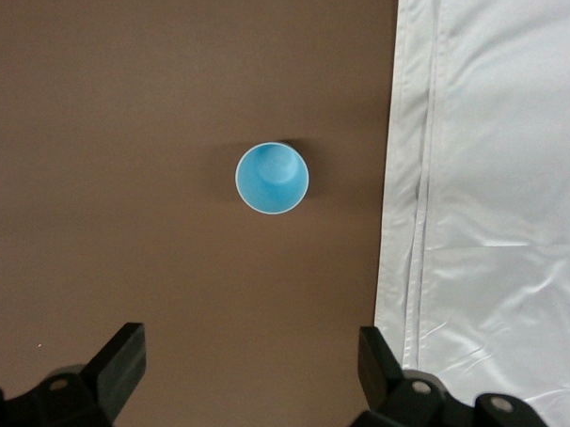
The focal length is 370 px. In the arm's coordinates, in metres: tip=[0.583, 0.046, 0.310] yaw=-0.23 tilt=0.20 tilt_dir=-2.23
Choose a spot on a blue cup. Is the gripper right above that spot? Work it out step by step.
Blue cup: at (271, 178)
Going straight down, the gripper lands at: (286, 194)
Offset right in the image ≈ -0.021 m
Offset up in the image ≈ 0.012 m
Image right, in the arm's axes = (cos(yaw), sin(yaw)) = (cos(-0.23), sin(-0.23)) = (0.974, -0.228)
Image up, in the arm's axes = (-sin(yaw), cos(yaw)) = (0.228, 0.974)
Move = offset right × image right + offset up × image up = -0.021 × (0.974, -0.228) + 0.012 × (0.228, 0.974) = (-0.018, 0.016) m
Goal = tip + move = (0.583, 0.046) + (-0.018, 0.016) = (0.565, 0.062) m
Length of the move = √((-0.018)² + 0.016²) = 0.024 m
Lined up (within 0.02 m)? 0.024 ≥ 0.02, so no
